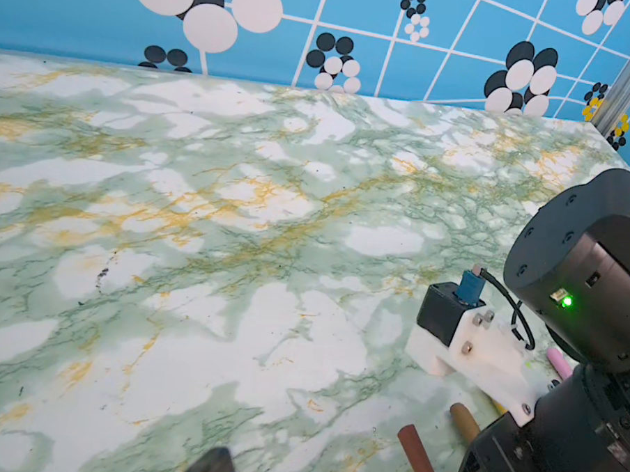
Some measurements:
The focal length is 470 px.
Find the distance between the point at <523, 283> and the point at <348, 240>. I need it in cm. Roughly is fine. 29 cm
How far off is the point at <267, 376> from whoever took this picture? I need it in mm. It's about 371 mm away.
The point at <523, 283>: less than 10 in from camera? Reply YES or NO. YES
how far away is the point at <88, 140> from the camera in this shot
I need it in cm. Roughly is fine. The depth is 49 cm.
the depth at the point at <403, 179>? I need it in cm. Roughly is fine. The depth is 55 cm.
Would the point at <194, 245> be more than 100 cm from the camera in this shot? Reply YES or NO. NO
